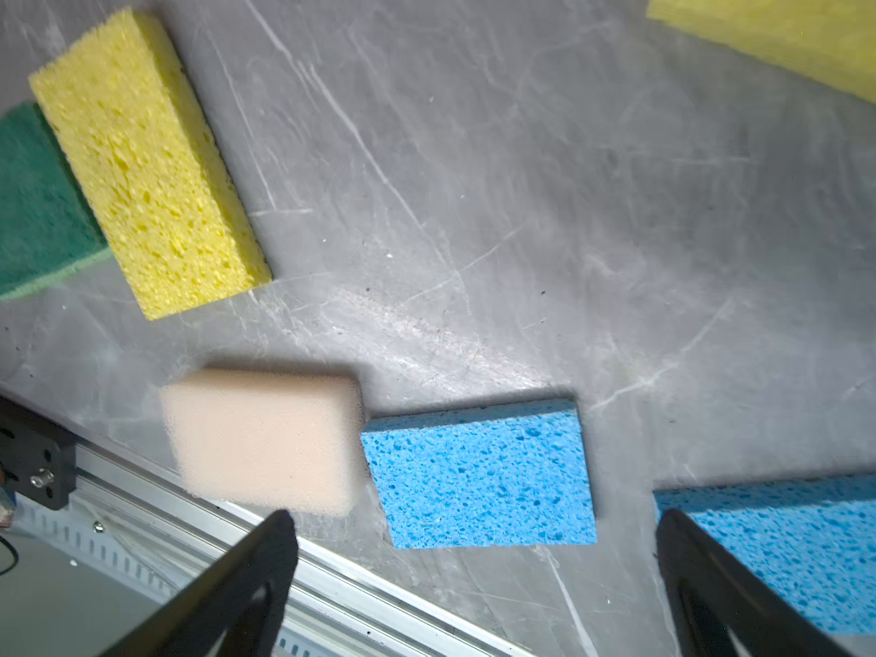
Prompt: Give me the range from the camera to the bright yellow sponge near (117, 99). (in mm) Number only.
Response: 176

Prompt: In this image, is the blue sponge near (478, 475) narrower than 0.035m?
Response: Nope.

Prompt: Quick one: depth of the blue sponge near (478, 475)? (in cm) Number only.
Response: 20.3

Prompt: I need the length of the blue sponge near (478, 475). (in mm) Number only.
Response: 120

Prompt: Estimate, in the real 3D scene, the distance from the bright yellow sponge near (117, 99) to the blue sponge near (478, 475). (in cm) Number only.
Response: 25.0

